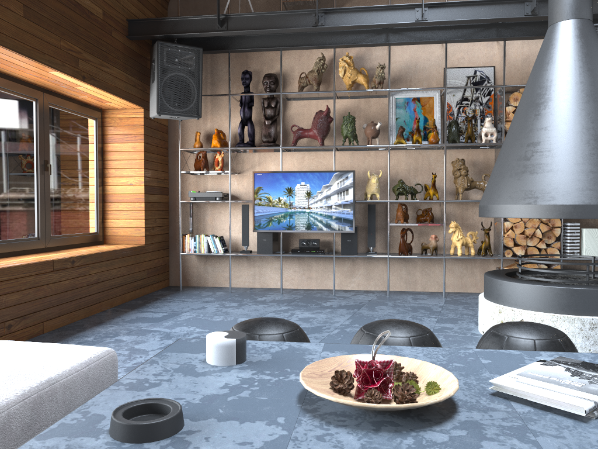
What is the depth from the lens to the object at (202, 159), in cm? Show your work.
Opposite edges: (201, 151), (201, 171)
True span across the line of sight ≈ 22.4 cm
Span in the image = 171 − 151 = 20 px
Focal length ≈ 520 px
Distance from the camera = focal length × true span ÷ span in the image = 520 × 22.4 ÷ 20 = 582.4 cm
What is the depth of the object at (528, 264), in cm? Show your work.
Opposite edges: (514, 262), (537, 264)
True span across the line of sight ≈ 23.3 cm
Span in the image = √((537 − 514)² + (264 − 262)²) = 23 px
Distance from the camera = focal length × true span ÷ span in the image = 520 × 23.3 ÷ 23 = 526.8 cm
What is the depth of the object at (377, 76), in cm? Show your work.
Opposite edges: (383, 64), (375, 89)
True span across the line of sight ≈ 27.4 cm
Span in the image = √((383 − 375)² + (89 − 64)²) = 26 px
Distance from the camera = focal length × true span ÷ span in the image = 520 × 27.4 ÷ 26 = 548.0 cm
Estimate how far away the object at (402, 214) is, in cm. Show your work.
Opposite edges: (403, 203), (402, 223)
True span across the line of sight ≈ 21.3 cm
Span in the image = √((403 − 402)² + (223 − 203)²) = 20 px
Distance from the camera = focal length × true span ÷ span in the image = 520 × 21.3 ÷ 20 = 553.8 cm
